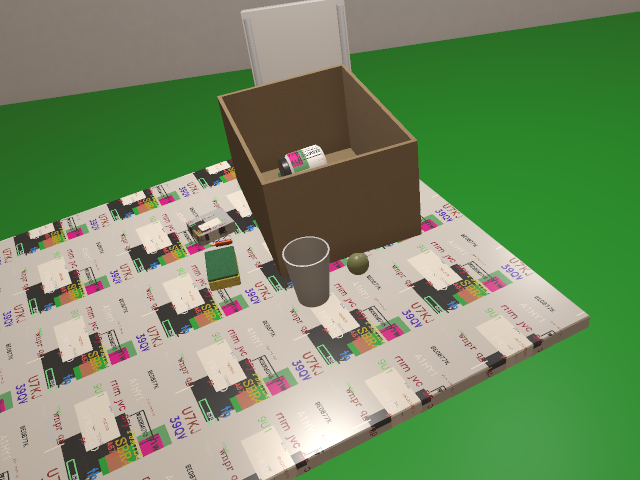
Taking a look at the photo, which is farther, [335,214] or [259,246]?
[259,246]

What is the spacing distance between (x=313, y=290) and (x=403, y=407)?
0.279 meters

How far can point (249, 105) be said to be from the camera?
155.1 cm

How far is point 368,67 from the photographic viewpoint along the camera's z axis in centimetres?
420.5

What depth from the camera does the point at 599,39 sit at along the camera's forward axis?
13.485 ft

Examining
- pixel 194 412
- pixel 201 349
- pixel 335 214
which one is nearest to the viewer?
pixel 194 412

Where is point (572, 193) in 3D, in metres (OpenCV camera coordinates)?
(1.085, -0.200, 2.952)

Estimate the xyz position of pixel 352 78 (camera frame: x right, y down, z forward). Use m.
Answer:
(0.072, -0.356, 1.515)

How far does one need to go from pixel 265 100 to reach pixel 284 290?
47.9 centimetres

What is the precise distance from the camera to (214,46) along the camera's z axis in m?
4.308

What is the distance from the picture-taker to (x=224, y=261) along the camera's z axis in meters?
1.363

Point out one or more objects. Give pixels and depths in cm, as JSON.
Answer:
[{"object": "ball", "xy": [357, 263], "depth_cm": 129.9}, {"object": "box", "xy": [211, 226], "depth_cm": 146.9}]

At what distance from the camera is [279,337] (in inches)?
48.13

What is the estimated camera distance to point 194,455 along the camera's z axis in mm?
1048

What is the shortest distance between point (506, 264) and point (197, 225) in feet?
2.121

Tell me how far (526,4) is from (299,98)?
3.222 metres

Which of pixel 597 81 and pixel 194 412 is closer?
pixel 194 412

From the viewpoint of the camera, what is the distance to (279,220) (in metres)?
1.269
